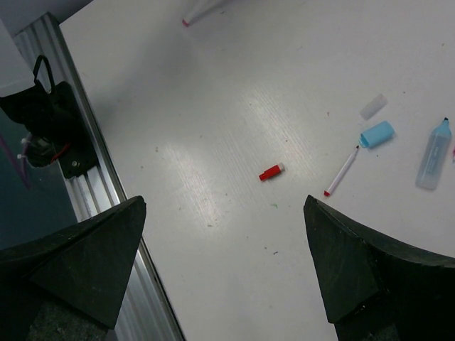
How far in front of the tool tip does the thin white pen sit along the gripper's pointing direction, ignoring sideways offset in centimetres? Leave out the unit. 17.9
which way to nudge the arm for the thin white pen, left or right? right
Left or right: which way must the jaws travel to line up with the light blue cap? right
